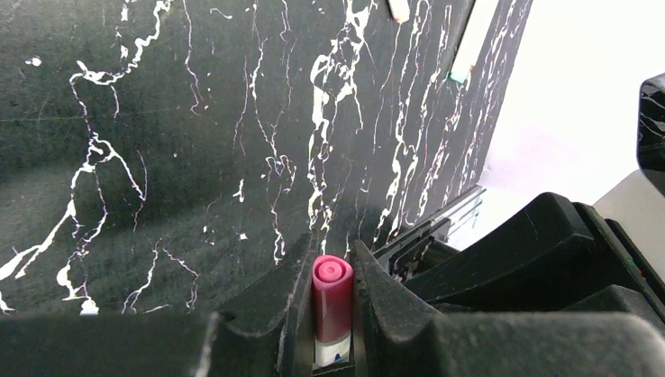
Seen from the camera, which is farther off, the point at column 255, row 176 or the pink cap at column 332, row 295? point at column 255, row 176
Q: distance between the point at column 661, row 180 and the point at column 227, row 137? (in m) 0.197
Report the depth value at the point at column 108, row 363. (in m) 0.031
How far away from the viewer does the point at column 95, row 4 sit? (in m) 0.148
Compared with the point at column 509, row 164, is the point at column 661, row 180 farther from the camera? True or false? false
Can you tell if the point at column 227, row 137 is closer to the camera than the point at column 478, row 243? True or false? false
